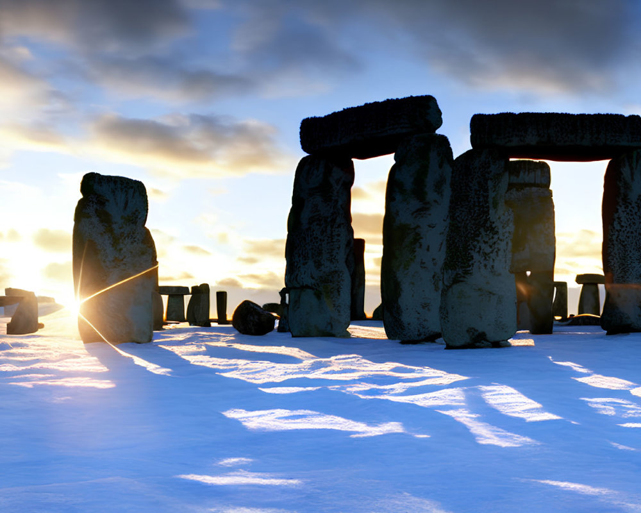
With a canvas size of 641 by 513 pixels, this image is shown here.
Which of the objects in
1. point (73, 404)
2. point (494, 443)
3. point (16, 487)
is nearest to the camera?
point (16, 487)

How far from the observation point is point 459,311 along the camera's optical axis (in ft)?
23.2

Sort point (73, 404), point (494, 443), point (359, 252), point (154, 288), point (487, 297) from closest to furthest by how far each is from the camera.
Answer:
point (494, 443)
point (73, 404)
point (487, 297)
point (154, 288)
point (359, 252)

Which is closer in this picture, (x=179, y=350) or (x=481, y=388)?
(x=481, y=388)

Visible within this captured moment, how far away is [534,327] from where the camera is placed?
32.1 ft

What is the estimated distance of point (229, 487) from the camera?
2.39m

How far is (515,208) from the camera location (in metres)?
10.1

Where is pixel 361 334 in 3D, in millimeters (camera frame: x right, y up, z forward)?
(658, -1239, 10219)

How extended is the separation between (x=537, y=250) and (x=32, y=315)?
8.19m

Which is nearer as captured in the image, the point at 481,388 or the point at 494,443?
the point at 494,443

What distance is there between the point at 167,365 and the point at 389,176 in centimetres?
388

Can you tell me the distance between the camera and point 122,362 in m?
5.96

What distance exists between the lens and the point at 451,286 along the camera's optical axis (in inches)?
282

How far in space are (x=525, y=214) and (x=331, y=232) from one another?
10.4 feet

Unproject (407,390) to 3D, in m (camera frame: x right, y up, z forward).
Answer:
(0.58, -0.90, 4.30)

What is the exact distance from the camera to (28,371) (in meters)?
5.13

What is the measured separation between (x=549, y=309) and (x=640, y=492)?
786 centimetres

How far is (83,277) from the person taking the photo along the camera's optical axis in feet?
25.4

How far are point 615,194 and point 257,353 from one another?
198 inches

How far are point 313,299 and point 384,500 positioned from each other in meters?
6.84

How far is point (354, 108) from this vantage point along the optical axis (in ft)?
28.3

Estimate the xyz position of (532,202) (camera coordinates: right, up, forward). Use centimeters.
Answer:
(332, 85, 1003)

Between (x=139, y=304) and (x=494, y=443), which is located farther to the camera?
(x=139, y=304)
